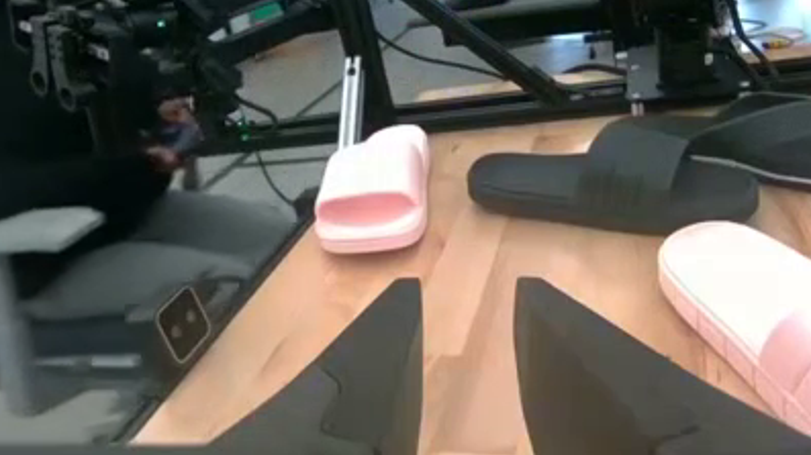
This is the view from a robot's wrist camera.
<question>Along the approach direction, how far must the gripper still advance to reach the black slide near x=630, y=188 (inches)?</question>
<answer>14.7 in.</answer>
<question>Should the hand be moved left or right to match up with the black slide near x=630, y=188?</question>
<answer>Right.</answer>
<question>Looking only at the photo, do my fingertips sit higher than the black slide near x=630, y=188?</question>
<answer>No.</answer>
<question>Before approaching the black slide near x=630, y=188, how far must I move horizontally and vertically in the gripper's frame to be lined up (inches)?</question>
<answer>Right by 6.0 in and down by 4.8 in.</answer>
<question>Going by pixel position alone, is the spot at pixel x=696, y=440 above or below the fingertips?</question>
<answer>Below.</answer>
